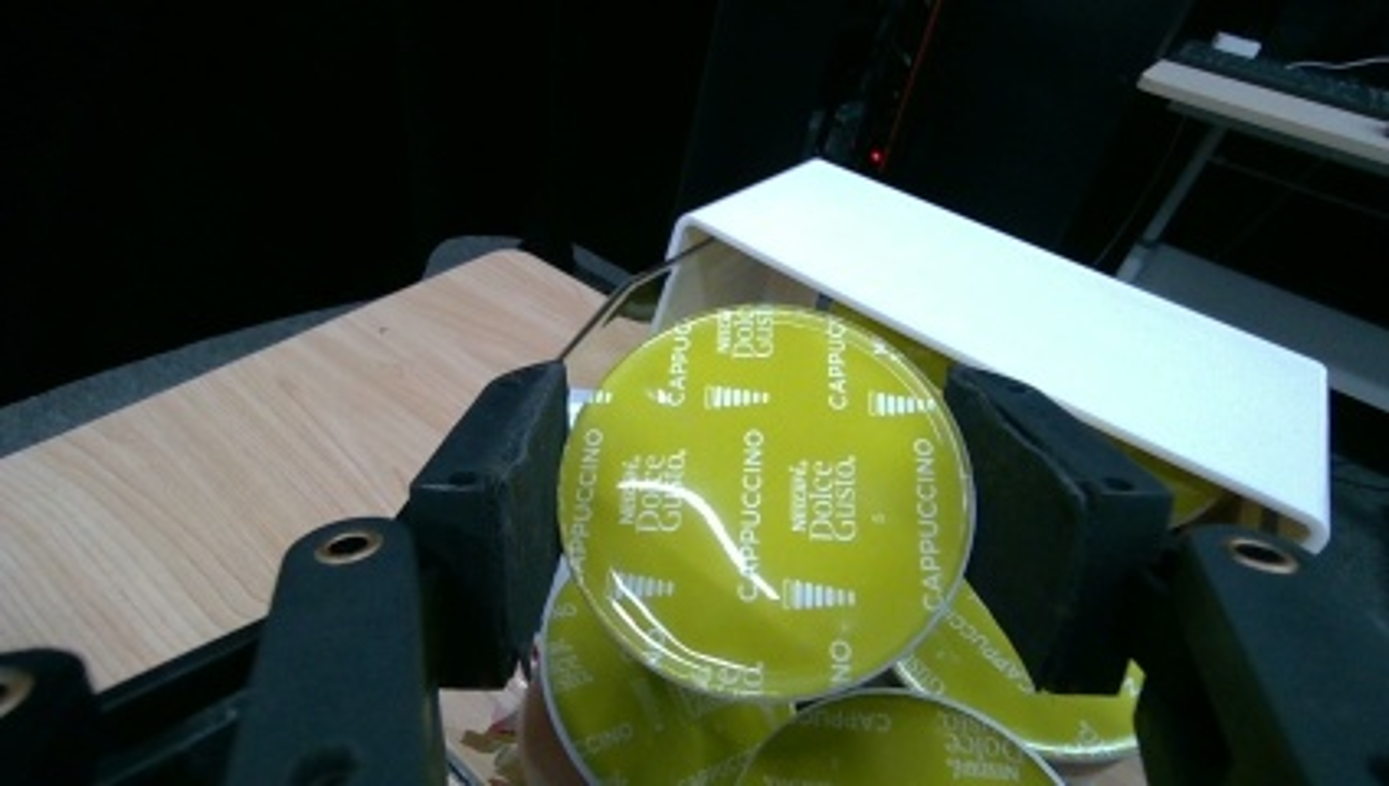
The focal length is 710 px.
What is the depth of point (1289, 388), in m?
0.148
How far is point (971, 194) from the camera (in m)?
1.582
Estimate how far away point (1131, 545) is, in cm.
7.1
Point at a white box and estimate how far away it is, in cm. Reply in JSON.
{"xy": [1053, 338], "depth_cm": 15.0}
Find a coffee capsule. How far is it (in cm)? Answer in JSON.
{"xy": [761, 499], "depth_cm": 8.7}
